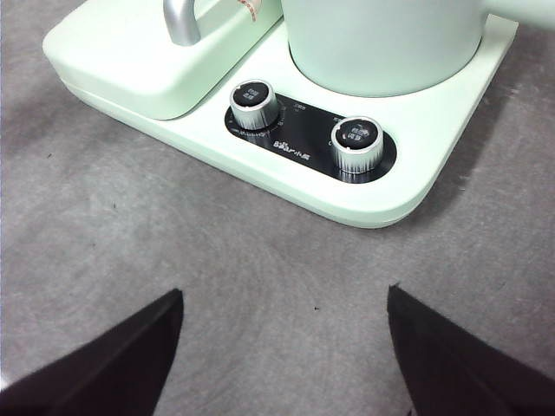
Prompt: How wide is the knob seen at column 357, row 136, for grasping purposes, in millimeters?
Response: 31

